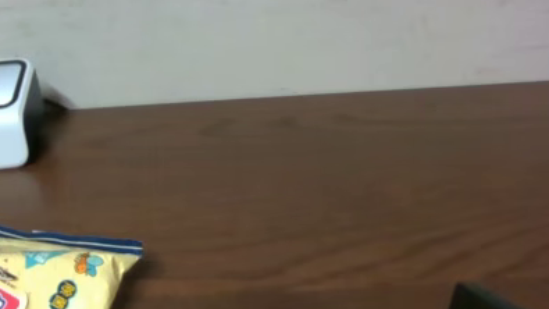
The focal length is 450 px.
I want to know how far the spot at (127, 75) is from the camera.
Somewhere near 22.5 inches.

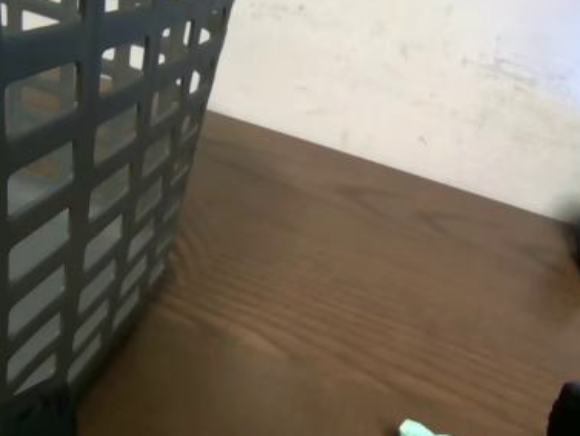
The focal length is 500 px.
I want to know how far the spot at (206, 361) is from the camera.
Somewhere near 12.1 inches.

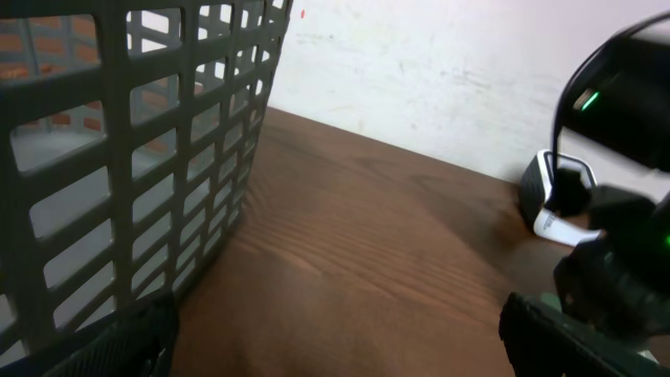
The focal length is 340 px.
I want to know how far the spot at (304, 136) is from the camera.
Somewhere near 22.0 inches.

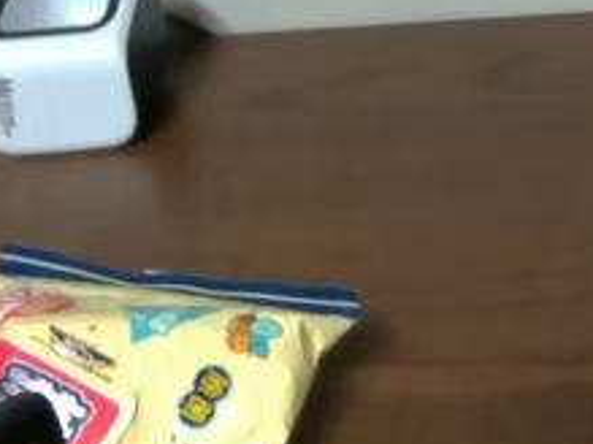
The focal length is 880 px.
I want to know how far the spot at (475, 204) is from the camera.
Somewhere near 16.1 inches.

